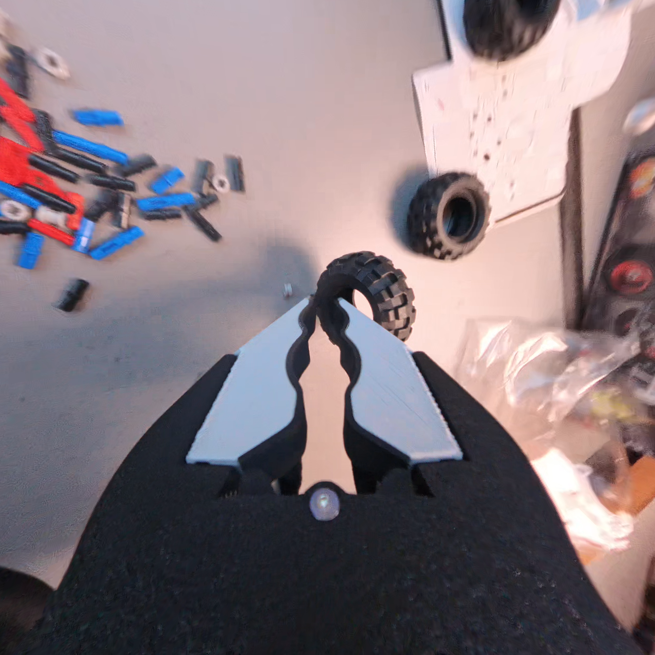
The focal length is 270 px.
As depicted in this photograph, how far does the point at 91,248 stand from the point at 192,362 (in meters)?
0.071

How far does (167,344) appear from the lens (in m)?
0.150

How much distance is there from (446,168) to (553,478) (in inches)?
11.79

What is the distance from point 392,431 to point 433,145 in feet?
0.606

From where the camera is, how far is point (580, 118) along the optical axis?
21.4 centimetres

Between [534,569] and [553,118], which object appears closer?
[534,569]

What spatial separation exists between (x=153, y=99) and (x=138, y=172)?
0.032 metres

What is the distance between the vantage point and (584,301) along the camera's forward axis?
0.279m

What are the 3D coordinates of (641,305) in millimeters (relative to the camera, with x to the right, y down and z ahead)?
(279, -20, 244)

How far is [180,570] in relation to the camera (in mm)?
43

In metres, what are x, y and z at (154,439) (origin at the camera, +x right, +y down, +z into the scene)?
(-0.042, 0.027, 0.067)

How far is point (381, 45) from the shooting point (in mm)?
150

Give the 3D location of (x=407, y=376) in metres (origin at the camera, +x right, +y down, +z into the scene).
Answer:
(0.025, 0.015, 0.086)

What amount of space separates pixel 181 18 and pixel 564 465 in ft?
1.393

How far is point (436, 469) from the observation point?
62 mm

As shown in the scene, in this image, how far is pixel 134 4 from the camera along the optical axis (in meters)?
0.113

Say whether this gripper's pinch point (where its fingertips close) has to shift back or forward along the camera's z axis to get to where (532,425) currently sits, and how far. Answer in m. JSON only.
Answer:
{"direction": "forward", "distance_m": 0.088}

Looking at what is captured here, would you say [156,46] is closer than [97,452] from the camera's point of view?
Yes

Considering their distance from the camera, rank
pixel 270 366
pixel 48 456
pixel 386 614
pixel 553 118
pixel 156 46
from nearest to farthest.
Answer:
pixel 386 614 → pixel 270 366 → pixel 156 46 → pixel 48 456 → pixel 553 118

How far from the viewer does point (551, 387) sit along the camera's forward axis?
0.742ft

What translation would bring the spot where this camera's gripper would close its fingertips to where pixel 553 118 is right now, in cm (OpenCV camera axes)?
(16.3, -13.6, 4.5)

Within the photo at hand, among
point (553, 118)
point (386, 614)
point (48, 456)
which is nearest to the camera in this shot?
point (386, 614)

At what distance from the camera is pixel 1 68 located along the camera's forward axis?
0.104m

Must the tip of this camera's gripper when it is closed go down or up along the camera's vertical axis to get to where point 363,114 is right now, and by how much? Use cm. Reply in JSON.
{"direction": "up", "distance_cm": 10.7}

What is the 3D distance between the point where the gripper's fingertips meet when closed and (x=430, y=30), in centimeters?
16.6

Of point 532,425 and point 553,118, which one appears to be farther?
point 532,425

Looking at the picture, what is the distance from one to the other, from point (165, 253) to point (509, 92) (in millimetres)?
237
